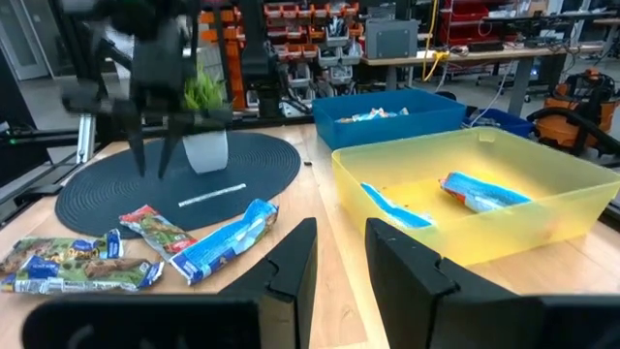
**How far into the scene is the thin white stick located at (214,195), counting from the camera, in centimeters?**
roughly 44.1 centimeters

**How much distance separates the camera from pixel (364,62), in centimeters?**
roughly 223.8 centimeters

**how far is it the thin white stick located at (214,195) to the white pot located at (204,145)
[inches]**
roughly 3.5 inches

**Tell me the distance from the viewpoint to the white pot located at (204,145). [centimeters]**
roughly 48.1 centimeters

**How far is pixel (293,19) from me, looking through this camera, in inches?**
roughly 86.3 inches

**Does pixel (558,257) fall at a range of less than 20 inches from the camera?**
yes

